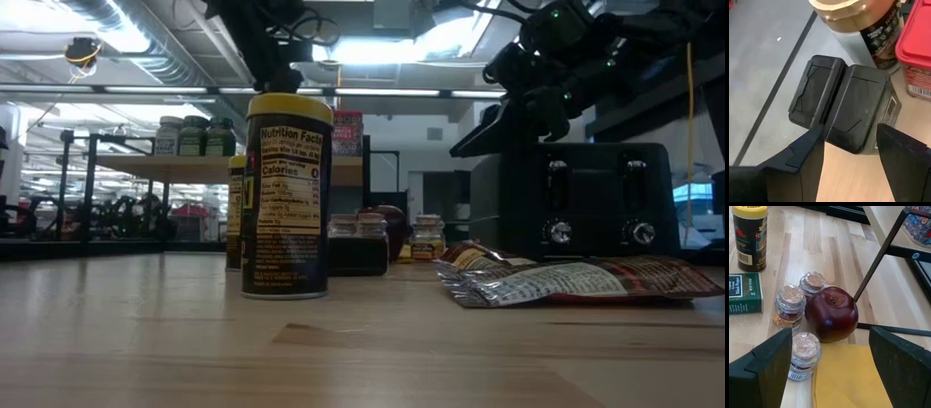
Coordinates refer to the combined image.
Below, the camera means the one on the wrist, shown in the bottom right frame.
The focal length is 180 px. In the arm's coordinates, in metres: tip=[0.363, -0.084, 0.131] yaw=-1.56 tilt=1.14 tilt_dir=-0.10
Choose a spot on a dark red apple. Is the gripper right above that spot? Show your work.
Dark red apple: at (831, 314)
Where the gripper would land: (795, 403)
Error right in the picture ≈ 0.025 m
Error up in the picture ≈ 0.078 m
Picture right, in the arm's axes = (cos(yaw), sin(yaw)) = (cos(-1.56), sin(-1.56)) = (0.011, -1.000)
Picture up, in the arm's axes = (-sin(yaw), cos(yaw)) = (1.000, 0.011)
Move = error right * picture right + error up * picture up = 0.025 * (0.011, -1.000) + 0.078 * (1.000, 0.011) = (0.078, -0.024) m
Target = tip + move = (0.363, -0.084) + (0.078, -0.024) = (0.441, -0.108) m
Length of the move = sqrt(0.078^2 + (-0.024)^2) = 0.082 m
Lined up (within 0.02 m)? 0.082 >= 0.02, so no
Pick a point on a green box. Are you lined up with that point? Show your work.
Green box: at (729, 294)
Where the gripper would land: (795, 403)
Error right in the picture ≈ -0.104 m
Error up in the picture ≈ 0.114 m
Picture right, in the arm's axes = (cos(yaw), sin(yaw)) = (cos(-1.56), sin(-1.56)) = (0.011, -1.000)
Picture up, in the arm's axes = (-sin(yaw), cos(yaw)) = (1.000, 0.011)
Move = error right * picture right + error up * picture up = -0.104 * (0.011, -1.000) + 0.114 * (1.000, 0.011) = (0.113, 0.105) m
Target = tip + move = (0.363, -0.084) + (0.113, 0.105) = (0.476, 0.021) m
Length of the move = sqrt(0.113^2 + 0.105^2) = 0.154 m
Lined up (within 0.02 m)? 0.154 >= 0.02, so no
